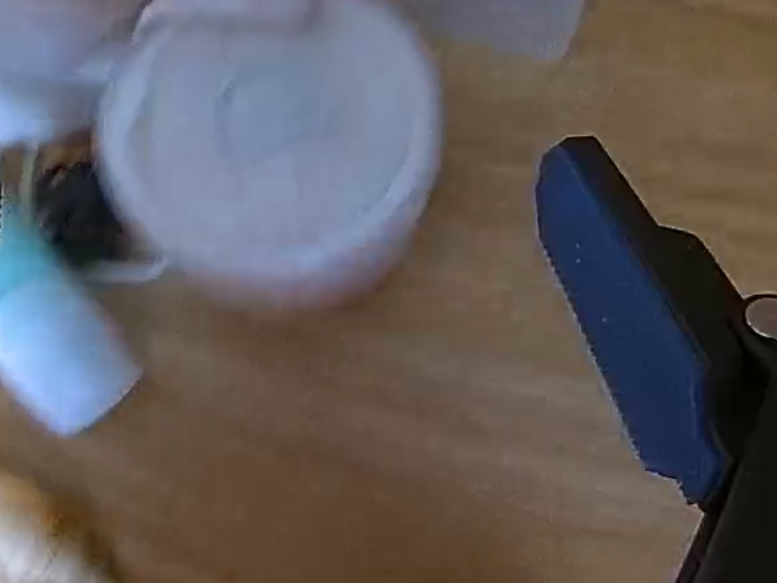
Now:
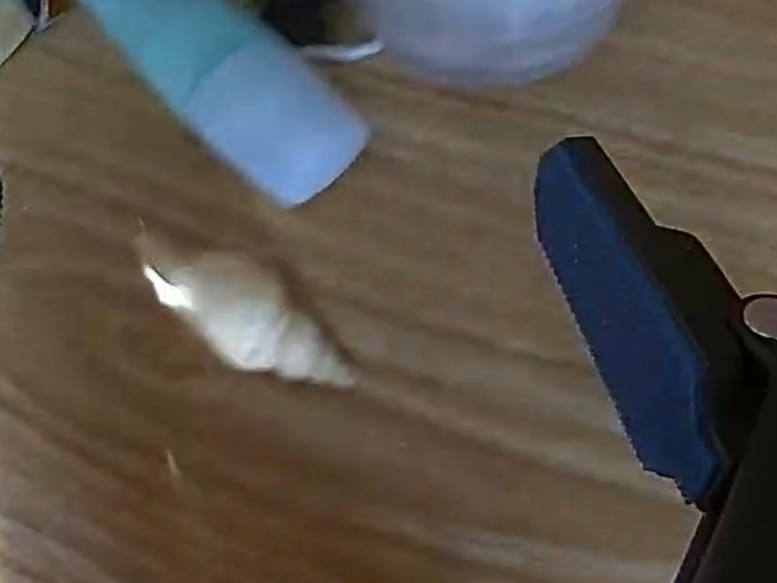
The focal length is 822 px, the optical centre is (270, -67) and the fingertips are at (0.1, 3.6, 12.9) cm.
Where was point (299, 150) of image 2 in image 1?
[75, 382]
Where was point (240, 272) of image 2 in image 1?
[15, 495]
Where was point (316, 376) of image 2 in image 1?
out of view
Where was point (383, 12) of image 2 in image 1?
[162, 245]
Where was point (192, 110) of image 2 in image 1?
out of view
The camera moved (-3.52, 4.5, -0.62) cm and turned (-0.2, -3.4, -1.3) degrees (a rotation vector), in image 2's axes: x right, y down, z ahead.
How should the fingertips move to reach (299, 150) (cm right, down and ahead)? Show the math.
Same point in image 1: (75, 382)
Lens distortion: too large to triangulate
Estimated depth: about 13.8 cm
Right of the camera = (x - centre x) * depth / focal length = (299 - 270) * 13.8 / 822 = 0.5 cm
Down from the camera = (y - centre y) * depth / focal length = (150 - (-67)) * 13.8 / 822 = 3.6 cm
Offset = (right, down, depth) - fingertips = (0.5, 3.6, 13.8) - (0.1, 3.6, 12.9) = (0.4, 0.0, 0.9) cm
Between the fingers? maybe
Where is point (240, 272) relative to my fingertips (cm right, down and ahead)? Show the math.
Same point in image 1: (15, 495)
Lens distortion: too large to triangulate
Estimated depth: about 13.6 cm
Right of the camera: about -0.5 cm
Down from the camera: about 6.0 cm
Offset = (right, down, depth) - fingertips = (-0.5, 6.0, 13.6) - (0.1, 3.6, 12.9) = (-0.6, 2.4, 0.7) cm
Between the fingers? no
